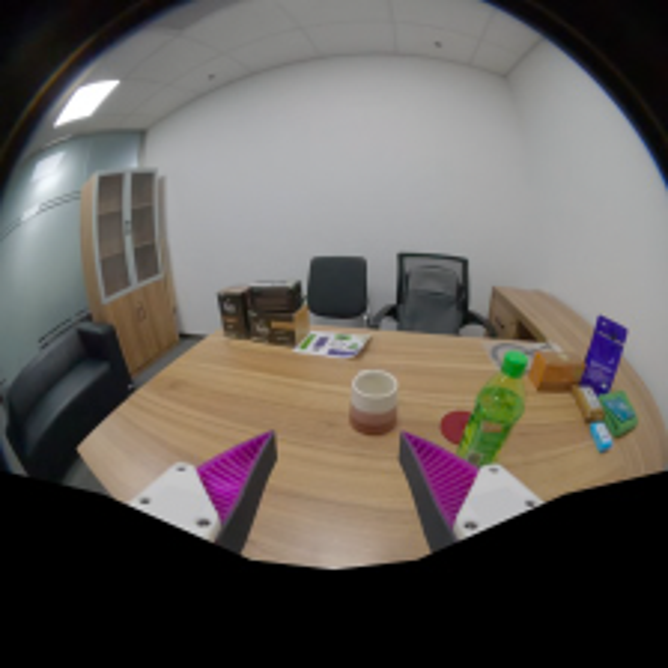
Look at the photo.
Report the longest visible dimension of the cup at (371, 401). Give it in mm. 108 mm
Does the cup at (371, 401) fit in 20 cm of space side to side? yes
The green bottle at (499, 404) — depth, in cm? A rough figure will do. 23 cm
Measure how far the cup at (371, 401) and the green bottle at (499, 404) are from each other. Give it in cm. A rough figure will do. 20 cm
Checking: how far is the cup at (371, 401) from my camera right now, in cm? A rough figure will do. 38 cm
